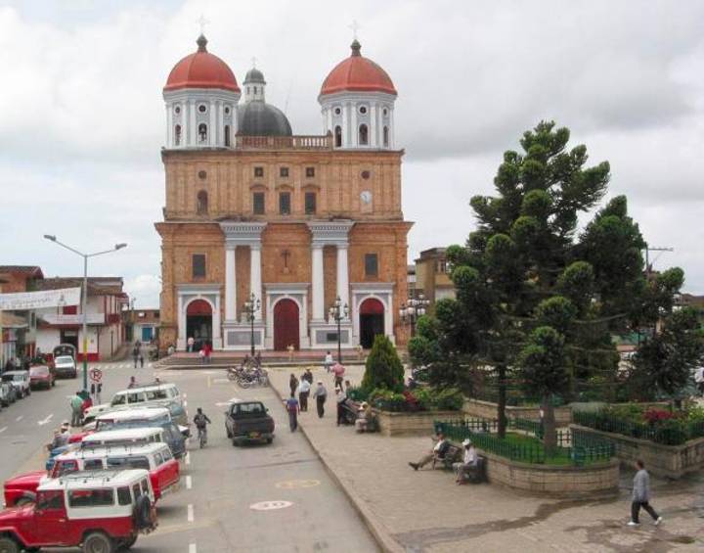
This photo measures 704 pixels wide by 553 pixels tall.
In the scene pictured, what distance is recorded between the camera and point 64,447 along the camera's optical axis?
81.1 ft

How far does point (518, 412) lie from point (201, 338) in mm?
44511

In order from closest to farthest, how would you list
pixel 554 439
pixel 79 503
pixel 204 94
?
1. pixel 79 503
2. pixel 554 439
3. pixel 204 94

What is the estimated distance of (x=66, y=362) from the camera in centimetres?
5947

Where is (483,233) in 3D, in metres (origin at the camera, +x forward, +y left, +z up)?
(23.77, -3.17, 1.04)

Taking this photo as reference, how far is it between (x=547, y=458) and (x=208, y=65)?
5895 cm

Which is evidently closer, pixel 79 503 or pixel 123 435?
pixel 79 503

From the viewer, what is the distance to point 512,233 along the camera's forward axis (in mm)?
21859

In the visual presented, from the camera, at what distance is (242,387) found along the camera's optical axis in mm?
49438

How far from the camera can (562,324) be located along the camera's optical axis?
2073cm

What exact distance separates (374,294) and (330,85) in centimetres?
1648

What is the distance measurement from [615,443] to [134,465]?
11273mm

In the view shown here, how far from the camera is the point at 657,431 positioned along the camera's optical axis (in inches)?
868

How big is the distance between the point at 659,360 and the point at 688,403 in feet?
23.3

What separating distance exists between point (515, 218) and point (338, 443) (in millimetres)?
9161

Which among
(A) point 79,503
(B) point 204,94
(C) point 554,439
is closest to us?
(A) point 79,503

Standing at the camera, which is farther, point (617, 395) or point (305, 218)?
point (305, 218)

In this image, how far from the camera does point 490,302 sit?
22.5m

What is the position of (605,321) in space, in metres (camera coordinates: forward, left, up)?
(21.98, -5.65, -1.00)

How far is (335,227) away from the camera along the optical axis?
2867 inches

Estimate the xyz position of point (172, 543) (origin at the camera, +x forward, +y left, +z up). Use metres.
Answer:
(17.66, 3.21, -4.77)

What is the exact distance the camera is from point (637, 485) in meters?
17.0
